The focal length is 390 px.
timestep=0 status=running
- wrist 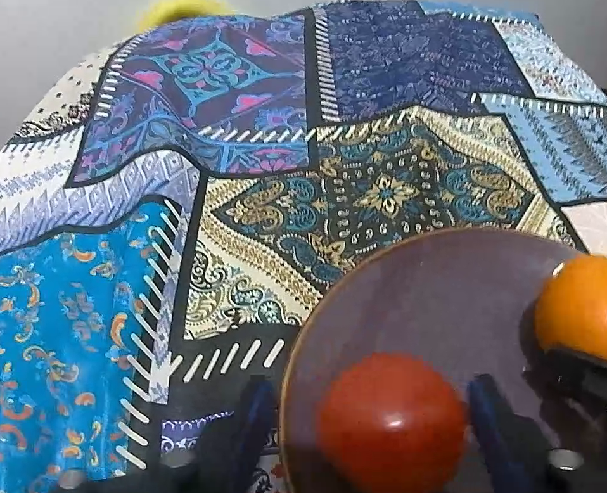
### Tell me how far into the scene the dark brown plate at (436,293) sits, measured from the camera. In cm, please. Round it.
17

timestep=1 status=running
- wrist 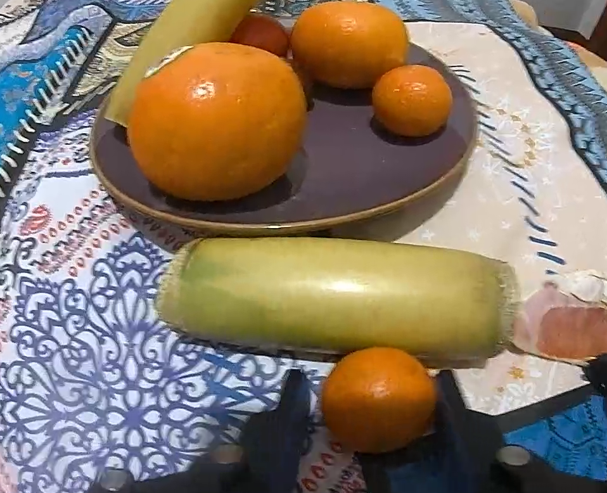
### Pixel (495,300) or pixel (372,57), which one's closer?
pixel (495,300)

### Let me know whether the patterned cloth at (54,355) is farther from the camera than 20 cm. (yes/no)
No.

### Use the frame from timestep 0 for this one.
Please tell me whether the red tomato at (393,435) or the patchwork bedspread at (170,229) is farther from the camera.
patchwork bedspread

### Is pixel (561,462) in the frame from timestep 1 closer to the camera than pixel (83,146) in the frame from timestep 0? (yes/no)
Yes.

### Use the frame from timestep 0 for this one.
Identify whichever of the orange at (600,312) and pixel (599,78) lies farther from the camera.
pixel (599,78)

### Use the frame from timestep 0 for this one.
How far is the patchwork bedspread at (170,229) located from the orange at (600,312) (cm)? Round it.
21

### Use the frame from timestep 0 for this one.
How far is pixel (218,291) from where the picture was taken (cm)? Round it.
19

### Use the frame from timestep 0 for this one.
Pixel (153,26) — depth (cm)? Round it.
92

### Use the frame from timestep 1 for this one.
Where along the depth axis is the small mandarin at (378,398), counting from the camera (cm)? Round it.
9

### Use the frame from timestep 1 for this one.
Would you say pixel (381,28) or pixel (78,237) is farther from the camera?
pixel (381,28)

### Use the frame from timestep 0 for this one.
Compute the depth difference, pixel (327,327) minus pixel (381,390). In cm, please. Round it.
5

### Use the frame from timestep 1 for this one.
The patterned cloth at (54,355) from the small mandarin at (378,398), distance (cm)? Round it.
12

